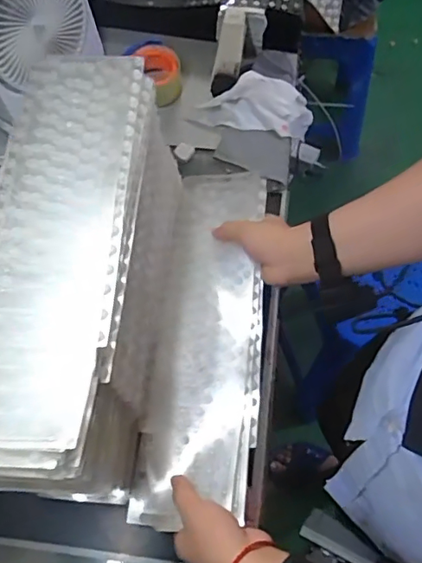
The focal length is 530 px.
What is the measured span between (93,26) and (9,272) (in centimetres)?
55.9

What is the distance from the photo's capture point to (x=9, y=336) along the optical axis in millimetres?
433

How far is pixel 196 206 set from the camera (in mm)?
714

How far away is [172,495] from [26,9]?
659mm

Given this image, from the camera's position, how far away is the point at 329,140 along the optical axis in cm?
189.4

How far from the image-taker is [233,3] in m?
0.879

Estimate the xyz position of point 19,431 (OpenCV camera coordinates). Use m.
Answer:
(-0.139, 0.110, 0.387)

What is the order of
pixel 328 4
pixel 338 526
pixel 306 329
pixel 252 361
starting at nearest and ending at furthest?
pixel 338 526, pixel 252 361, pixel 328 4, pixel 306 329

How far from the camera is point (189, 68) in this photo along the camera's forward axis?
3.010 ft

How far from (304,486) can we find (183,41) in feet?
3.509

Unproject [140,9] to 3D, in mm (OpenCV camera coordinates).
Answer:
(-120, -463, 911)

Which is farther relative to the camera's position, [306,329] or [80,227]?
[306,329]

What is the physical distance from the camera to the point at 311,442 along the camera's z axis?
4.837ft

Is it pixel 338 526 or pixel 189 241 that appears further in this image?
pixel 189 241

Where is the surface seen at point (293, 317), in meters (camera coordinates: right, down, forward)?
(0.197, 0.087, 1.250)

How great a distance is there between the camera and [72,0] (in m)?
0.802

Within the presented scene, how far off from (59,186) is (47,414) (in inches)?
8.65

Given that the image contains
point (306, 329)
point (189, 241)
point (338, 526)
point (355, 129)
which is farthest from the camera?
point (355, 129)

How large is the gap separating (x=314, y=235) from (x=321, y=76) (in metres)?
1.841

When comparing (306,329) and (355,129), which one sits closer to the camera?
(306,329)

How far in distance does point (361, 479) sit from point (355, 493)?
3.4 centimetres

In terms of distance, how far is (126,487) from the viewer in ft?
1.844

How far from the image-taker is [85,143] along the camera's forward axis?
0.526m
